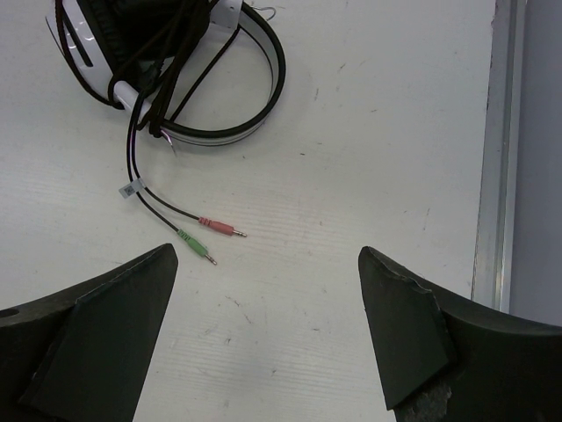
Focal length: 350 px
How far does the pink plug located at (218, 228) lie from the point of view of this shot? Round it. Its depth is about 34 cm.
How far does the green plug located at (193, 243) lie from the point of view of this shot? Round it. Its depth is about 33 cm.
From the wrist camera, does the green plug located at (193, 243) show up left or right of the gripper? That's left.
